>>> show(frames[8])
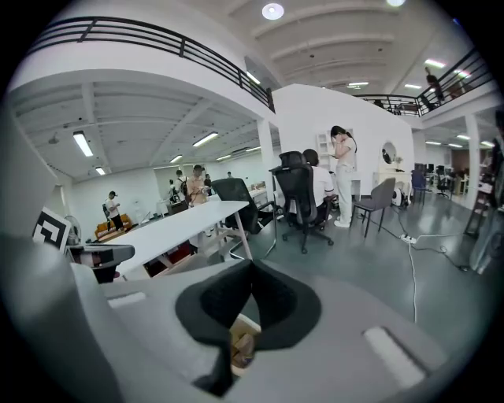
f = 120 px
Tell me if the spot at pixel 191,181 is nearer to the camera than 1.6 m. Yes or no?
no
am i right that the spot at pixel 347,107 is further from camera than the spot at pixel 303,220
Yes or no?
yes
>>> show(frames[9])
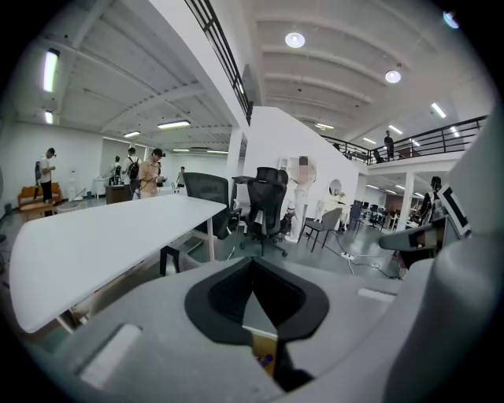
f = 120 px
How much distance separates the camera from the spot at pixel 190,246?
1.54 m
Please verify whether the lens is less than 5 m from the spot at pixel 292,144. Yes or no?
yes
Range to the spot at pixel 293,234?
2.14 m
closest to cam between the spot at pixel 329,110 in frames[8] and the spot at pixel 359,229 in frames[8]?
the spot at pixel 359,229 in frames[8]
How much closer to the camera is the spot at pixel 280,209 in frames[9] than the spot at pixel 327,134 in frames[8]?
1.31 m
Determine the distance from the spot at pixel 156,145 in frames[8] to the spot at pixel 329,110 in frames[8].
5.37 m
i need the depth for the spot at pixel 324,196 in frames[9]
3.65 m
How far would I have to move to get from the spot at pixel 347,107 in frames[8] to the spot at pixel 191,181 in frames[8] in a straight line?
4.53 m
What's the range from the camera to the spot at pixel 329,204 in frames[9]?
3.44 m
